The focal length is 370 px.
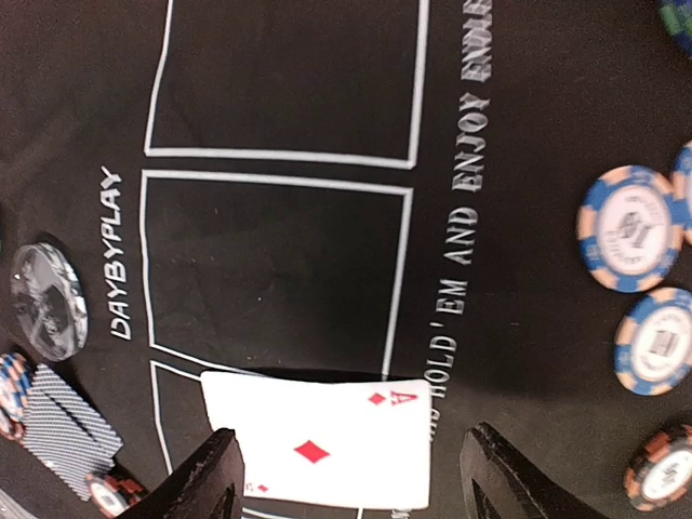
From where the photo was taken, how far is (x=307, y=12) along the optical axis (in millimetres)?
100

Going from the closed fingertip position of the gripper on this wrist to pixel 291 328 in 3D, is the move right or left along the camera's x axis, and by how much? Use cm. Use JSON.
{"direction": "left", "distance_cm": 2.0}

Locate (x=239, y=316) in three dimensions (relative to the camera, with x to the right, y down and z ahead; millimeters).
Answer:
(-37, 20, 122)

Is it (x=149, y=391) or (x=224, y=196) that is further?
(x=149, y=391)

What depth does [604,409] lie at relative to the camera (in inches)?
3.99

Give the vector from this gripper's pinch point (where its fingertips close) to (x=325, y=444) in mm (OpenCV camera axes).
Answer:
(-9, 17, 30)

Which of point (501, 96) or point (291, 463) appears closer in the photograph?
point (501, 96)

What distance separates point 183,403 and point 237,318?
0.05 m

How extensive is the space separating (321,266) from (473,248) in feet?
0.15

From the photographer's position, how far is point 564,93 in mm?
89

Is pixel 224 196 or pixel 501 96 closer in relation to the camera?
pixel 501 96

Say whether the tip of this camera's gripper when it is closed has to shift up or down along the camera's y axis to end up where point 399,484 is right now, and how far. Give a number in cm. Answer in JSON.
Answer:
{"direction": "down", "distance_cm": 3.4}

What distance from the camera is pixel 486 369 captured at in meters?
0.11

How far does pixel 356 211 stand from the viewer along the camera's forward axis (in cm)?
10.8

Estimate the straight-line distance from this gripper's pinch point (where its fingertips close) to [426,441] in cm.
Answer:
3.7

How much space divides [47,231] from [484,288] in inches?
7.60

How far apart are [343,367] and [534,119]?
9.8 centimetres

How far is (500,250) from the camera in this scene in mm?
101

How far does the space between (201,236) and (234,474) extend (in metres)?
0.08

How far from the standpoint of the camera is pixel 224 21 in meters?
0.10

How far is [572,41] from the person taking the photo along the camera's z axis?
0.09m

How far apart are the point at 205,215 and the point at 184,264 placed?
0.067 feet

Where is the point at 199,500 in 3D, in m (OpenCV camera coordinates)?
(-0.031, 0.051, 0.061)

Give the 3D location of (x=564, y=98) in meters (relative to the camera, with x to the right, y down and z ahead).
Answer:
(0.065, -0.047, 0.090)

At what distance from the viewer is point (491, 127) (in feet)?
0.32
